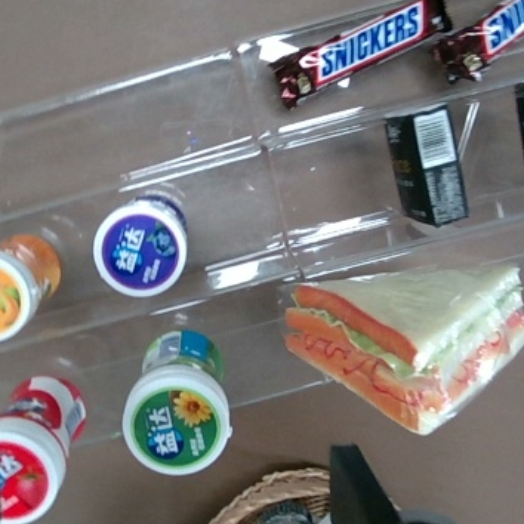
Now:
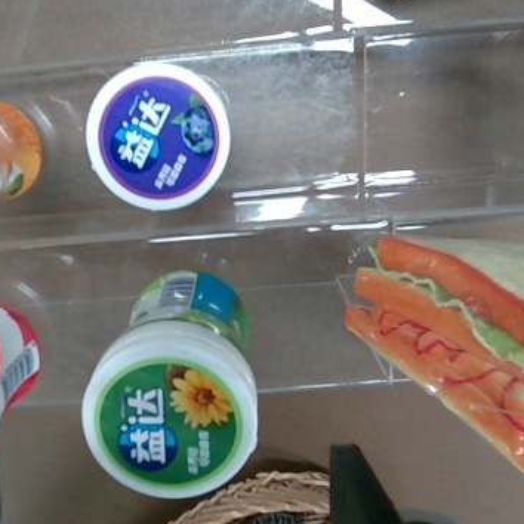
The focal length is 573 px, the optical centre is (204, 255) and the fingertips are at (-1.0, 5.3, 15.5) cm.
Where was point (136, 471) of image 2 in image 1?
[162, 460]
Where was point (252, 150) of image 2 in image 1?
[206, 237]
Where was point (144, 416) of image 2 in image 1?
[160, 425]
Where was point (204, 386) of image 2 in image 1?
[192, 400]
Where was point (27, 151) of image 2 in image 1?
[51, 267]
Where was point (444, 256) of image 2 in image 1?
[330, 294]
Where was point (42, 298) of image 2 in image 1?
[78, 367]
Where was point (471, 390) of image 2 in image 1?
[357, 374]
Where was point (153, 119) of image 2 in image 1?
[134, 240]
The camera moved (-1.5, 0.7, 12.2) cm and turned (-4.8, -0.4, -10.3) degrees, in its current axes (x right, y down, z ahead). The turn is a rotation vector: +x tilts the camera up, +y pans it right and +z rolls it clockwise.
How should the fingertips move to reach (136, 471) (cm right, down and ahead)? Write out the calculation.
Match in image 1: (162, 460)
Lens distortion: small
Corrected for the turn = (162, 460) rotated by (4.8, 0.4, 10.3) degrees = (136, 397)
Shift in y = 397 - 471 = -74 px
Pixels from centre = 397 - 255 = 142 px
Depth = (focal length * move down - pixels from centre * move ahead) / shift = (573 * 0.7 - 142 * 12.2) / (-74) = (401.1 - 1732.4) / (-74) = -1331.3 / (-74) = 18.0 cm
Right of the camera = (x - centre x) * depth / focal length = (136 - 204) * 18.0 / 573 = -2.1 cm
Down from the camera = (y - centre y) * depth / focal length = (471 - 255) * 18.0 / 573 = 6.8 cm
From the fingertips = (right, down, depth) - fingertips = (-2.1, 6.8, 18.0) - (-1.0, 5.3, 15.5) = (-1.1, 1.5, 2.5) cm
If I closed now, would that point be between the fingertips? no
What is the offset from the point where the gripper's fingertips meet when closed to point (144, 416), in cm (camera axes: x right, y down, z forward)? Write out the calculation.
Match in image 1: (160, 425)
Lens distortion: small
Corrected for the turn = (160, 425) rotated by (4.8, 0.4, 10.3) degrees = (140, 364)
Shift in y = 364 - 416 = -52 px
Pixels from centre = 364 - 255 = 109 px
Depth = (focal length * move down - pixels from centre * move ahead) / shift = (573 * 0.7 - 109 * 12.2) / (-52) = (401.1 - 1329.8) / (-52) = -928.7 / (-52) = 17.9 cm
Right of the camera = (x - centre x) * depth / focal length = (144 - 204) * 17.9 / 573 = -1.9 cm
Down from the camera = (y - centre y) * depth / focal length = (416 - 255) * 17.9 / 573 = 5.0 cm
From the fingertips = (right, down, depth) - fingertips = (-1.9, 5.0, 17.9) - (-1.0, 5.3, 15.5) = (-0.9, -0.3, 2.4) cm
If I closed now, would that point be between the fingertips? no
